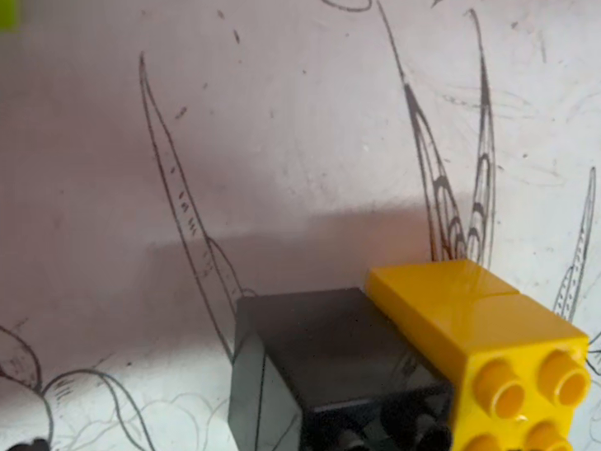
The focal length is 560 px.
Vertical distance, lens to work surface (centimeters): 11.3
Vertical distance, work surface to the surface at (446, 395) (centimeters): 3.9
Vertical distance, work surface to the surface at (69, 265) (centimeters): 0.0
